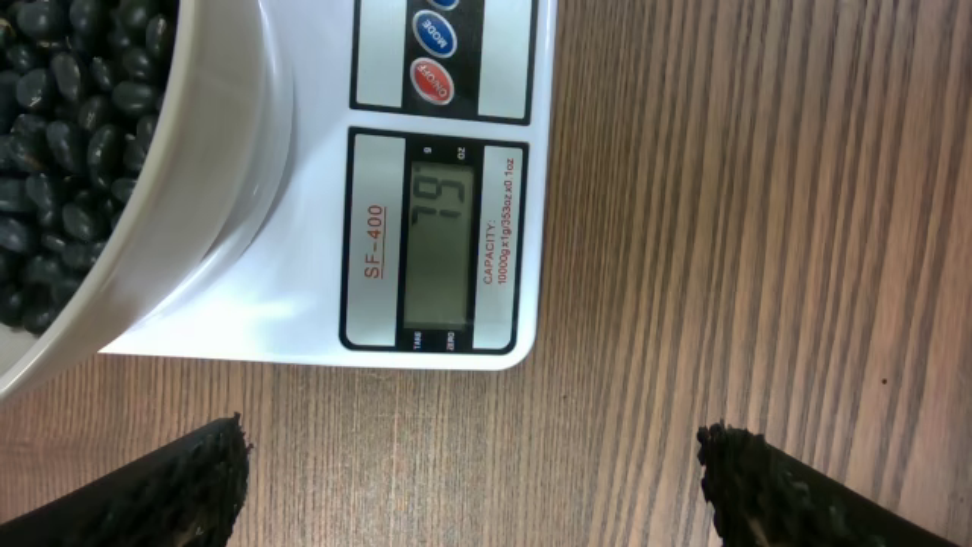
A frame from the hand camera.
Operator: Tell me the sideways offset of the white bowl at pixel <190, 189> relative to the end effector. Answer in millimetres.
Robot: Left: 48 millimeters.
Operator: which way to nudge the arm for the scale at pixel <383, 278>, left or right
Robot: Left.
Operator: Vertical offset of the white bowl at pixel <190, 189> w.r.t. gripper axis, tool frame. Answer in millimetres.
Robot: Up: 49 millimeters.
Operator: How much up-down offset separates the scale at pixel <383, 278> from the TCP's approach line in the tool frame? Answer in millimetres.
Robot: Up: 4 millimeters.
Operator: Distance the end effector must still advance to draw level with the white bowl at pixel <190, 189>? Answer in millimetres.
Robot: 8 millimeters.
